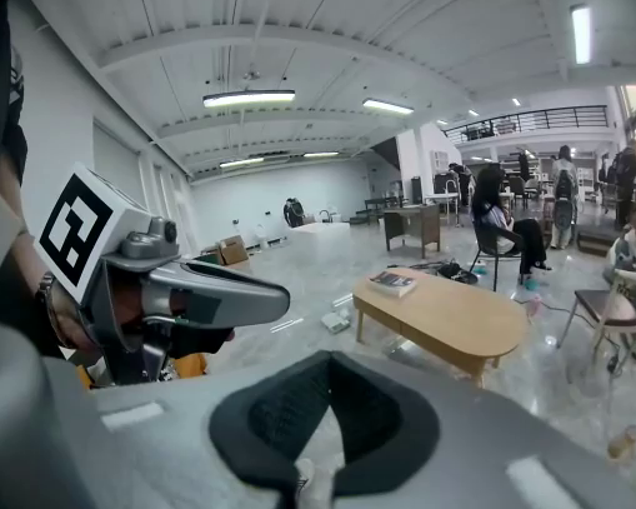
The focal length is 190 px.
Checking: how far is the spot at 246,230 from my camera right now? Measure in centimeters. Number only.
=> 551.3
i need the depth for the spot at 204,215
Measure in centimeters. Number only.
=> 506.2
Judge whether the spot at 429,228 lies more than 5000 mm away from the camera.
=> no
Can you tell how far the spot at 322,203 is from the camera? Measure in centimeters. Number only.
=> 581.7
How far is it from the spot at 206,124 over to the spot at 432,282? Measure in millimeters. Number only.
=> 3854
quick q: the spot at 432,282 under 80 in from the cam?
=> yes
